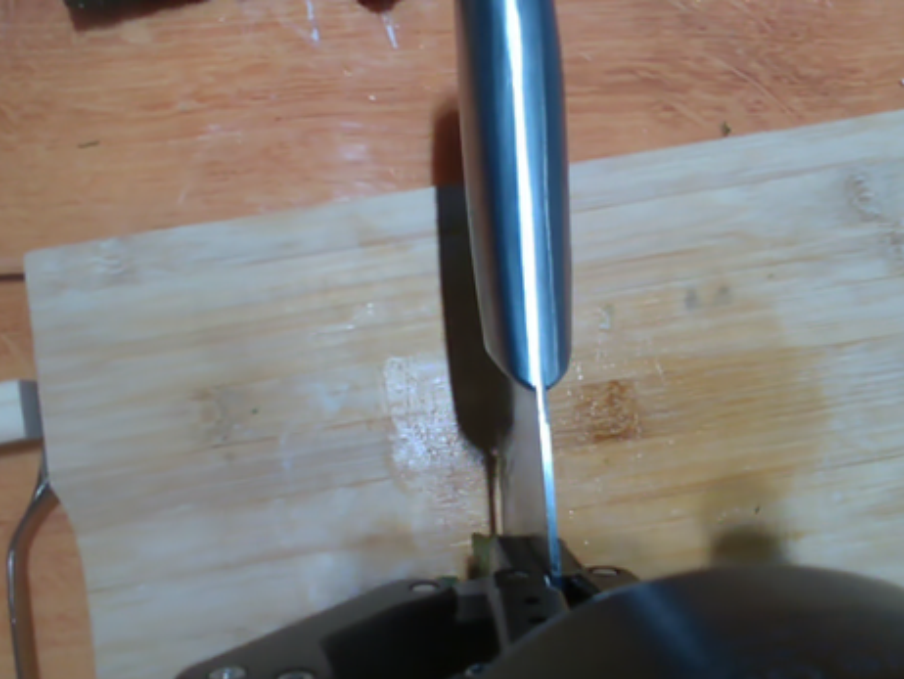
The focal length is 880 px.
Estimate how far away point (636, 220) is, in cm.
28.0
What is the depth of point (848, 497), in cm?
26.8
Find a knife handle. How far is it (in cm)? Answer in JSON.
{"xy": [511, 89], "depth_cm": 18.4}
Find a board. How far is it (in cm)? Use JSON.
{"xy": [272, 390], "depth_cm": 28.3}
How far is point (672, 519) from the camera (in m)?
0.271
